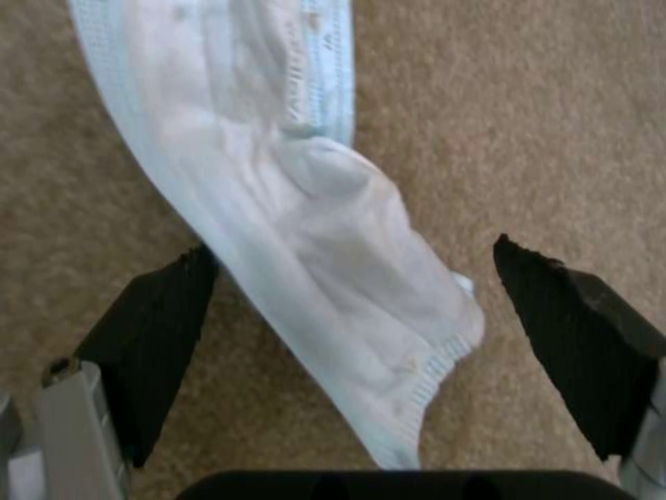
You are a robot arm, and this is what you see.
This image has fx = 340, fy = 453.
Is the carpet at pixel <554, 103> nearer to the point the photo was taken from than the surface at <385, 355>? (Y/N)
N
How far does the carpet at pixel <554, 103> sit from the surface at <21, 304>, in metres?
0.261
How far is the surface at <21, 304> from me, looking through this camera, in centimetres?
9.6
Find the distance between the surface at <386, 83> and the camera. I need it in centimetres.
15.9
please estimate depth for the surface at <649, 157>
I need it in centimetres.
23.2
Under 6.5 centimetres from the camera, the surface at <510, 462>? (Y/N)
N
